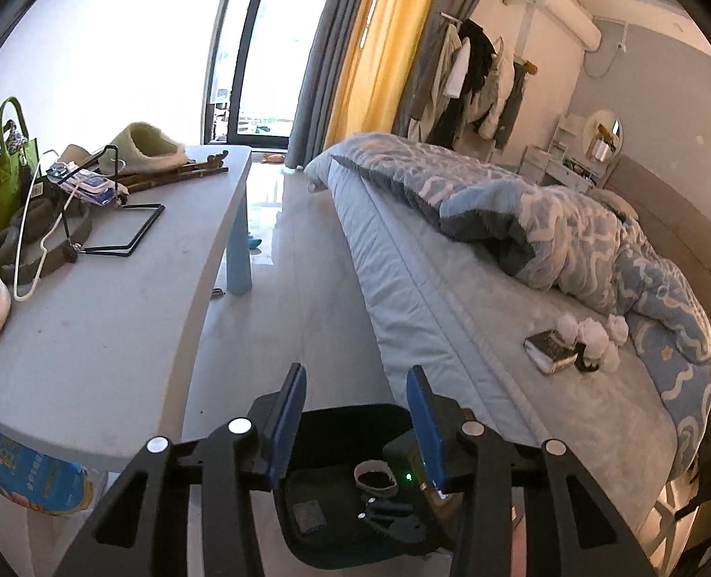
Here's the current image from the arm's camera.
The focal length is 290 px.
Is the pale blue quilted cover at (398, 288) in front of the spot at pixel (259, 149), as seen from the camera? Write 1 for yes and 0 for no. 1
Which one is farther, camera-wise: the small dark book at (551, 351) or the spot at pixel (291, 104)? the spot at pixel (291, 104)
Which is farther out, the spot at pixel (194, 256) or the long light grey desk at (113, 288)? the spot at pixel (194, 256)
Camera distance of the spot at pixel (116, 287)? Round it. 23 centimetres
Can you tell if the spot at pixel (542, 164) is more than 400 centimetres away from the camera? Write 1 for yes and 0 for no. 0
